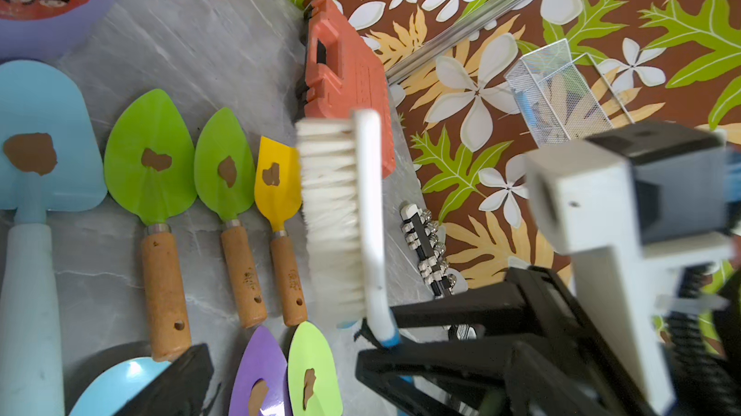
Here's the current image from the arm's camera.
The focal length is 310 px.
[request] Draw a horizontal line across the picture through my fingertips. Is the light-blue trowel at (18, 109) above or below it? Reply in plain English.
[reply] In the picture, the light-blue trowel at (18, 109) is above the fingertips.
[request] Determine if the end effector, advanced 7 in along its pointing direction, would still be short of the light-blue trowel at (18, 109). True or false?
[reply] false
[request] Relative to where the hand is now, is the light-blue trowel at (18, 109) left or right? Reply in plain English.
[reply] For alignment with the light-blue trowel at (18, 109), the direction of travel is left.
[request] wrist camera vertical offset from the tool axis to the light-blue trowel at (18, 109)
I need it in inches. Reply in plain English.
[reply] In the gripper frame, the vertical correction needed to align with the light-blue trowel at (18, 109) is 1.8 in up.
